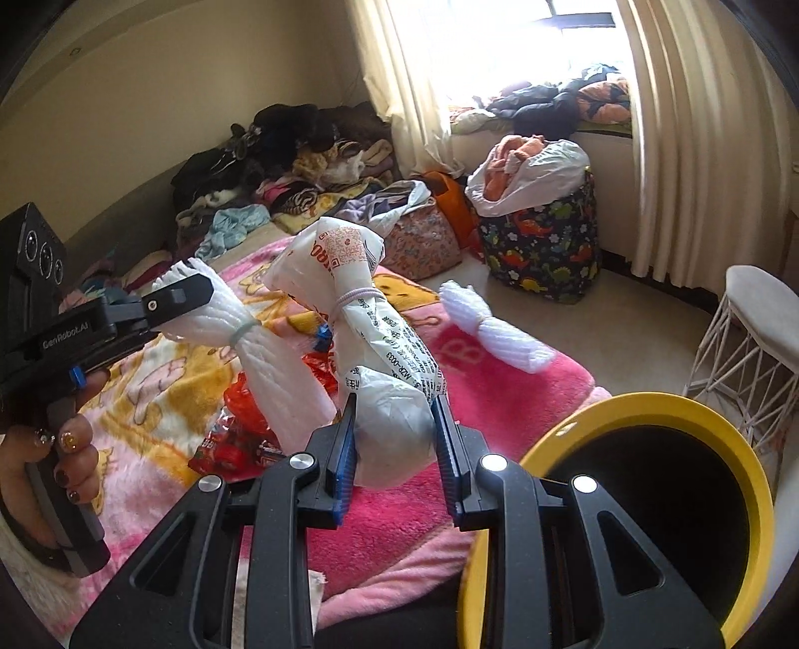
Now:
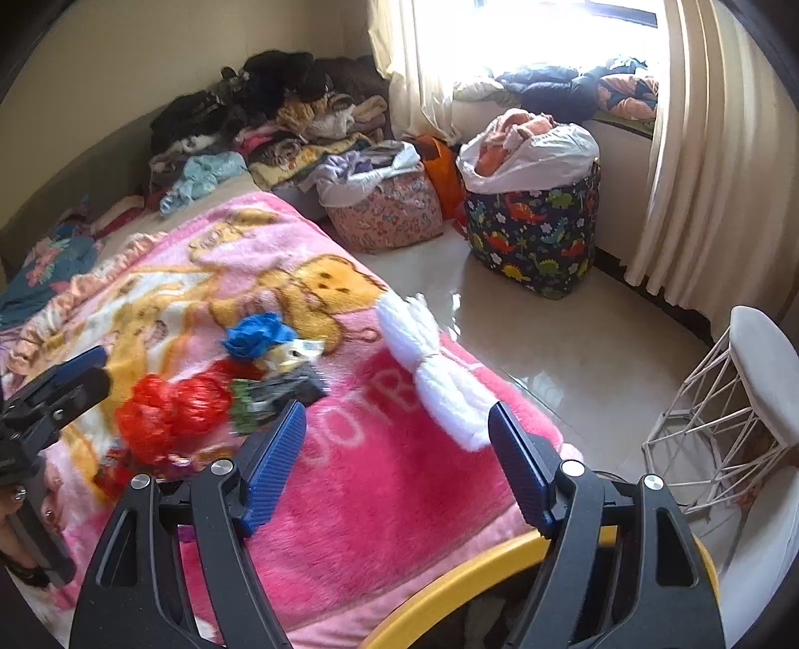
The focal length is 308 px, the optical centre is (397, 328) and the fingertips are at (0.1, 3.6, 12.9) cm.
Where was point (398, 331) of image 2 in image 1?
[460, 303]
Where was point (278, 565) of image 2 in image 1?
[392, 492]
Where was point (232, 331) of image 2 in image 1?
[321, 329]
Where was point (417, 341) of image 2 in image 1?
[475, 309]
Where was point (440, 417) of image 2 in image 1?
[501, 355]
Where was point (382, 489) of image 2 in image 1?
[469, 416]
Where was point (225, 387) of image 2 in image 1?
[323, 368]
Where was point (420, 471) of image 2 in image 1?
[493, 400]
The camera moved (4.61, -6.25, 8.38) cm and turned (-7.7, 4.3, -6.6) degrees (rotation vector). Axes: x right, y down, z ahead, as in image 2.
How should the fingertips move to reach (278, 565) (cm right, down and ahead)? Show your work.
Same point in image 1: (392, 492)
Lens distortion: too large to triangulate
Depth ≈ 15.0 cm
Right of the camera ≈ -8.1 cm
Down from the camera ≈ 16.2 cm
From the fingertips = (right, down, depth) − fingertips = (-8.1, 16.2, 15.0) − (0.1, 3.6, 12.9) = (-8.2, 12.6, 2.1) cm
Between the fingers? no
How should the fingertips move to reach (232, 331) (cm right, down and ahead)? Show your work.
Same point in image 1: (321, 329)
Lens distortion: too large to triangulate
Depth ≈ 26.3 cm
Right of the camera ≈ -15.7 cm
Down from the camera ≈ 0.4 cm
From the fingertips = (right, down, depth) − fingertips = (-15.7, 0.4, 26.3) − (0.1, 3.6, 12.9) = (-15.8, -3.2, 13.4) cm
Between the fingers? no
